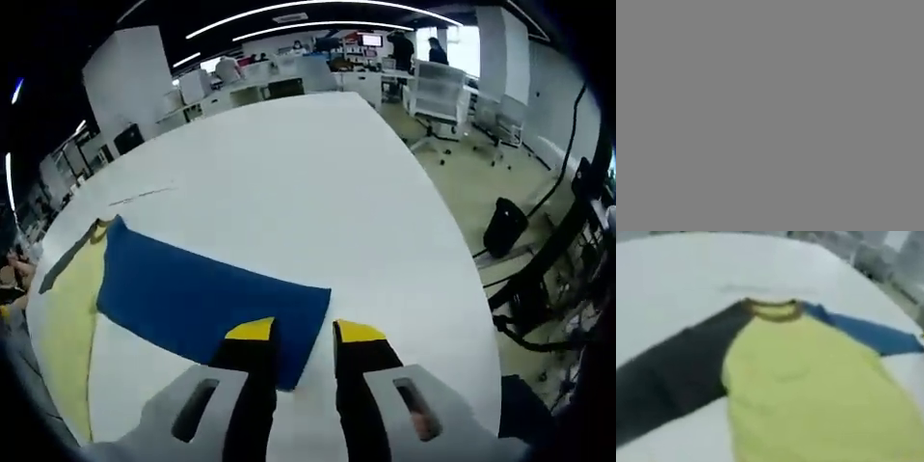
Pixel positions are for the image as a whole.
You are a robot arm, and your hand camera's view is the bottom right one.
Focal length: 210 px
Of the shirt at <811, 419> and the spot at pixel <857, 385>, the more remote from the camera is the spot at pixel <857, 385>.
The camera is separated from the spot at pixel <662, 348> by 29.1 centimeters.
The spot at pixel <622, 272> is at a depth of 45.6 centimeters.
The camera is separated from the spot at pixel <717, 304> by 40.8 centimeters.
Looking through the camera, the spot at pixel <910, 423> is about 29.6 centimeters away.
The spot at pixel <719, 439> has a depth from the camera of 21.5 centimeters.
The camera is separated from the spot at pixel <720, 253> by 64.3 centimeters.
